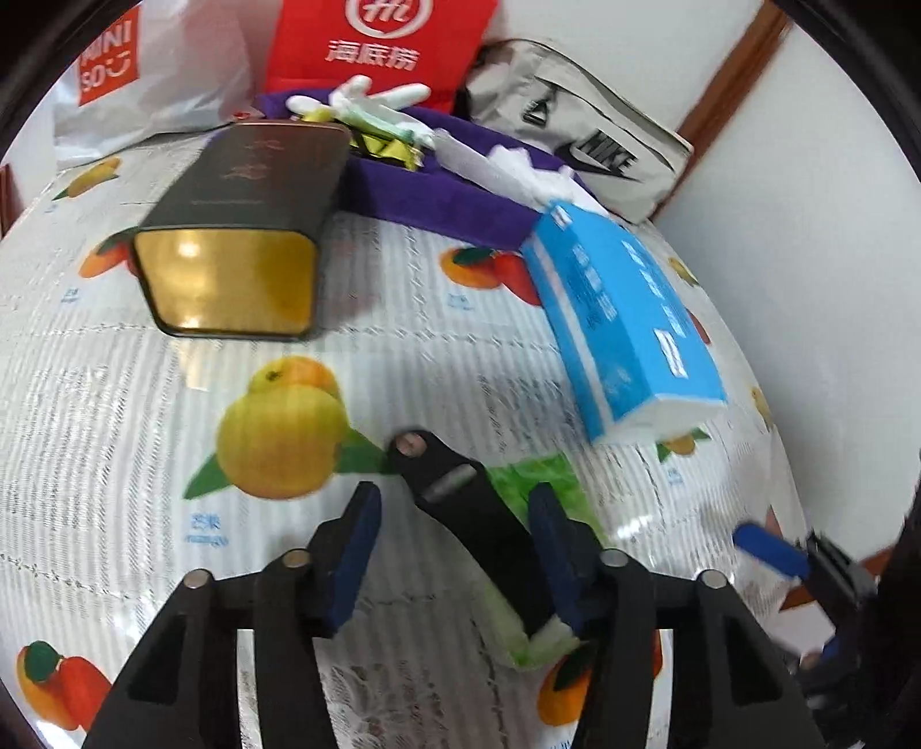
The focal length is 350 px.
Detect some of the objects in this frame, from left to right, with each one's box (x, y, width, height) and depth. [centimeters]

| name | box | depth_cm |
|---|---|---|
| white tissue | [433, 128, 175, 88] | 24.5 |
| blue box | [522, 202, 204, 241] | 14.6 |

